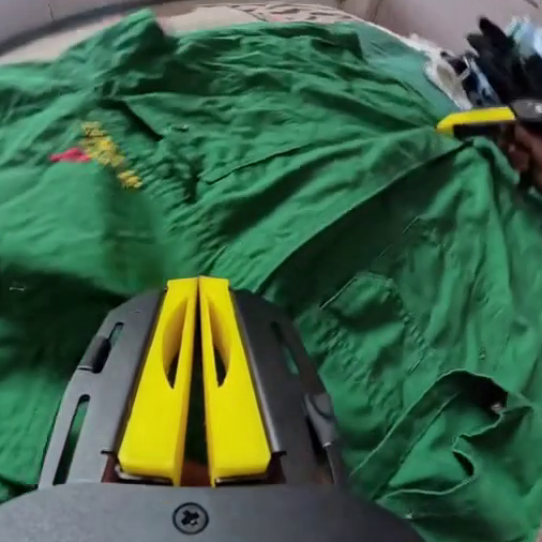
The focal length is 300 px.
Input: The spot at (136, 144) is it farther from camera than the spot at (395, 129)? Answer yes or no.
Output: No
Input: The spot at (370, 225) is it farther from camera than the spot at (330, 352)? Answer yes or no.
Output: Yes
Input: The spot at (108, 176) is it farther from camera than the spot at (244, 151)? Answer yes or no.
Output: No
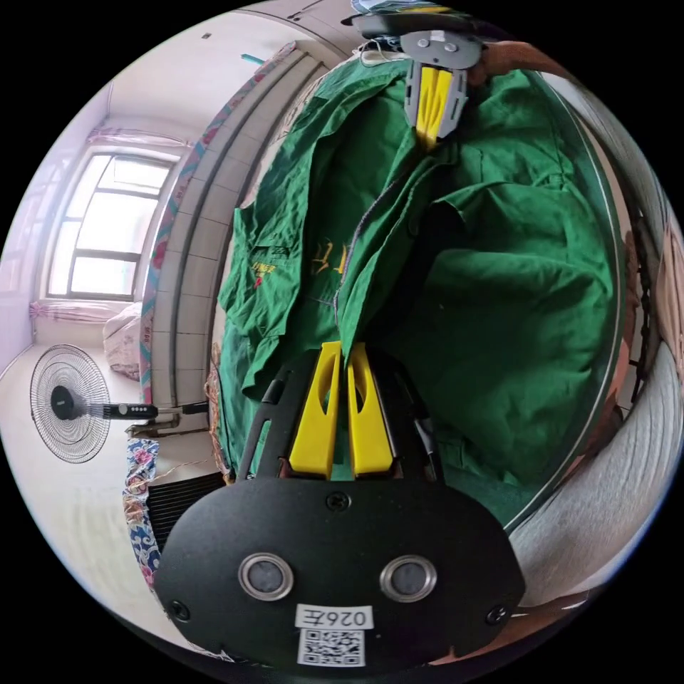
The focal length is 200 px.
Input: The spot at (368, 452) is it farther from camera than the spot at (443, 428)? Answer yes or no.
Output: No
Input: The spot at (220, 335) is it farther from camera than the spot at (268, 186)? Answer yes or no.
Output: Yes
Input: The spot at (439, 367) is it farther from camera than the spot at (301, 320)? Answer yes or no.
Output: No
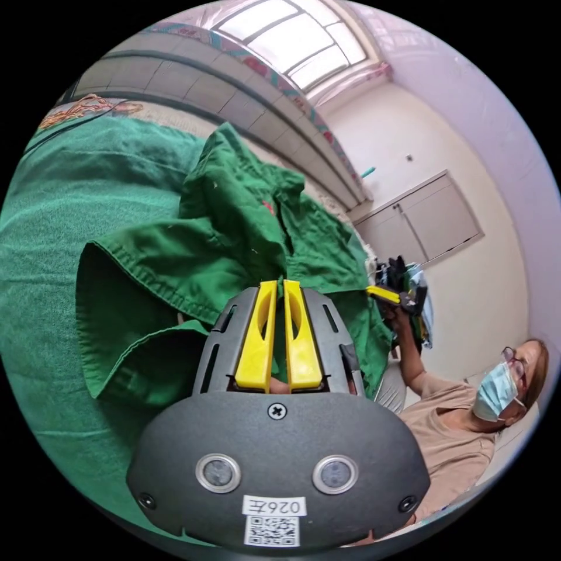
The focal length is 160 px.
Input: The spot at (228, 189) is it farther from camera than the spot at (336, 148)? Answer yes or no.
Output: No
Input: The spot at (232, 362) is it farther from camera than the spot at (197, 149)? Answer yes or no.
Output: No
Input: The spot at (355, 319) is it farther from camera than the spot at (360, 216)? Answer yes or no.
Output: No
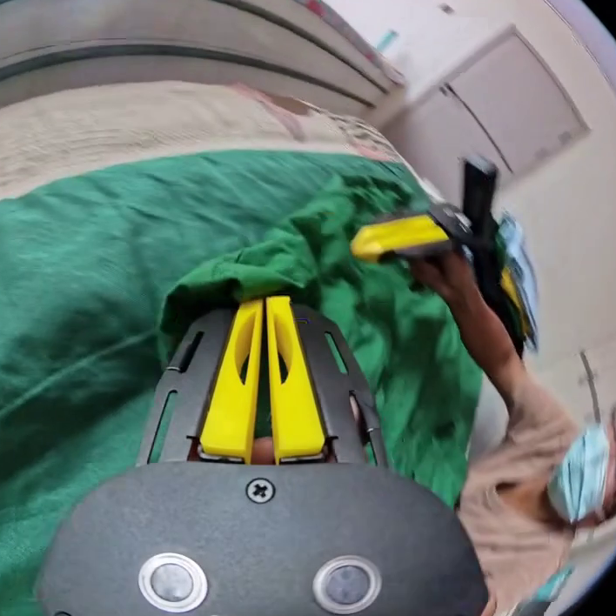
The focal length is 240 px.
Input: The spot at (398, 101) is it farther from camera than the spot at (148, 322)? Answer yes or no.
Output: Yes
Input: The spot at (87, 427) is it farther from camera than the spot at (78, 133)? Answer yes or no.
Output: No
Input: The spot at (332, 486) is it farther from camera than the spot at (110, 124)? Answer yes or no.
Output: No
